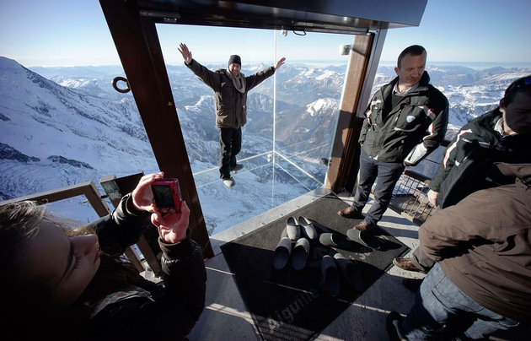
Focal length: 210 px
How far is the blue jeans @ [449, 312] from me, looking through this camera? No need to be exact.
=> 78 centimetres from the camera.
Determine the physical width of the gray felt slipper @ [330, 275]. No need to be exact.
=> I'd put it at 9 centimetres.
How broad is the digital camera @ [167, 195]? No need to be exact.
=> 10 centimetres or so.
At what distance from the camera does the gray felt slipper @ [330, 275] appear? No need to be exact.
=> 118 centimetres from the camera.
